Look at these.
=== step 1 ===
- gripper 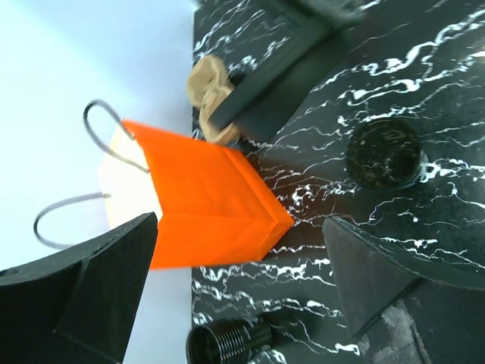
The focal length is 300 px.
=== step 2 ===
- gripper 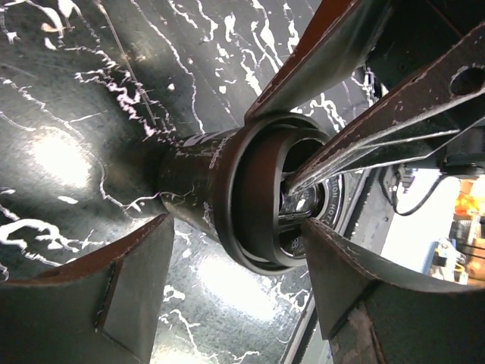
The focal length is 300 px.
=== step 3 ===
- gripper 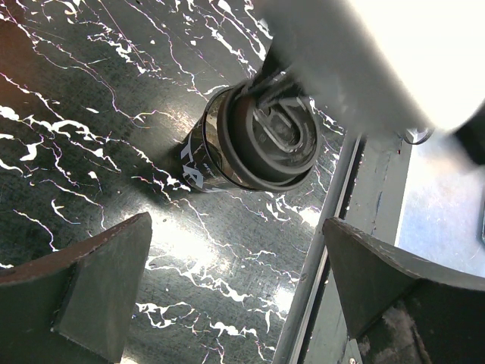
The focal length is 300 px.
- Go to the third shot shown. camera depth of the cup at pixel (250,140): 19.3 cm
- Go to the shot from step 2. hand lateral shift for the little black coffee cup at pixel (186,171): left 3.1 cm
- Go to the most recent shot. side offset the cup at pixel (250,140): right 0.6 cm
